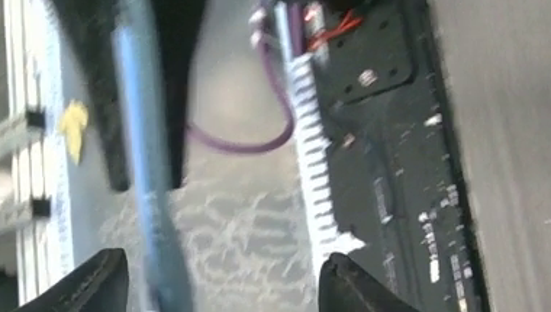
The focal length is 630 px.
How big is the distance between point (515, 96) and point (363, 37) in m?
0.129

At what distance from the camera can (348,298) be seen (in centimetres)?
11.1

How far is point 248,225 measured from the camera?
56.8 cm

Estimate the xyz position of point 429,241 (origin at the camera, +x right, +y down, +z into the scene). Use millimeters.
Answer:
(112, 63, 465)

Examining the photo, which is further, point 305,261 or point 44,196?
point 44,196

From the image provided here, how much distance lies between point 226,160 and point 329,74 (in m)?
0.133

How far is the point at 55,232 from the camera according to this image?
0.751 meters

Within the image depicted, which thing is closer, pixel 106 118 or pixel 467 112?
pixel 106 118

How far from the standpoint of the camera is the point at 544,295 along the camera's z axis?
41.4 centimetres

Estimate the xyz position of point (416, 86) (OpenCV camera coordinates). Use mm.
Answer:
(106, -52, 485)

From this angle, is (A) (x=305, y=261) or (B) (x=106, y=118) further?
(A) (x=305, y=261)

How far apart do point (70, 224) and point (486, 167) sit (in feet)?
1.613

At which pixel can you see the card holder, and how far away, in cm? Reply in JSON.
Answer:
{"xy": [166, 309], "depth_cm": 12.2}

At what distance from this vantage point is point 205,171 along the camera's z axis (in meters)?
0.609

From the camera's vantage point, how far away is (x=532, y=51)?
17.26 inches

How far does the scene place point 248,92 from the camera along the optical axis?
589 mm

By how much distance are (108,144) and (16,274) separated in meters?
0.816

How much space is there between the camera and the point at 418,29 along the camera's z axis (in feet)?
1.605
